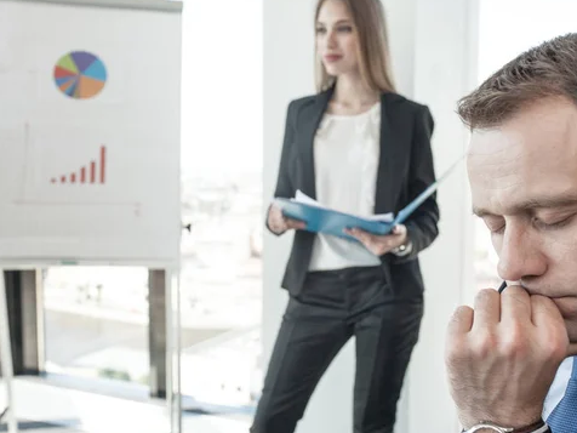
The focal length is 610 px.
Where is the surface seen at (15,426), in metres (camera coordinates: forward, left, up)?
(2.80, 1.23, -0.95)

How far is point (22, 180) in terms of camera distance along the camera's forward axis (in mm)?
2217

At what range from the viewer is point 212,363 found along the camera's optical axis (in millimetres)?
3224

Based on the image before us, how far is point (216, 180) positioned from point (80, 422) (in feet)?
4.70

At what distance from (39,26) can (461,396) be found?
79.5 inches

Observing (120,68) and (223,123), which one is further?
(223,123)

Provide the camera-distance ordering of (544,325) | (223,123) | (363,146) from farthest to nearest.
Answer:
(223,123), (363,146), (544,325)

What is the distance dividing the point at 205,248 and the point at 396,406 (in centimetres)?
128

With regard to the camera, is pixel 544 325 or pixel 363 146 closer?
pixel 544 325

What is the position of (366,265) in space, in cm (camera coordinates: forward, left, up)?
(221, -28, -18)

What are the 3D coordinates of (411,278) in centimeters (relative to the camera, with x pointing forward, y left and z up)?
(225, -46, -23)

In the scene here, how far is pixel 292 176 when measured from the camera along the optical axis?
2.29 m

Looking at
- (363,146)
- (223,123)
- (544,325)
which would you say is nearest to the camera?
(544,325)

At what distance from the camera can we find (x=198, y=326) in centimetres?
319

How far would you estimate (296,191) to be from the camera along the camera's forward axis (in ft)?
7.47

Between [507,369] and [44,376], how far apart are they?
124 inches

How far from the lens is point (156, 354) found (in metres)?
3.23

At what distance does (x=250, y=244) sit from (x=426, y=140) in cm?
103

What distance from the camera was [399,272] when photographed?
223cm

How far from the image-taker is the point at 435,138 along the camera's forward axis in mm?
2274

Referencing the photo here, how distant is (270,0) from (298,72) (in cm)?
28

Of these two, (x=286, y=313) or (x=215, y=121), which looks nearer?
(x=286, y=313)

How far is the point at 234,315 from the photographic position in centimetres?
317
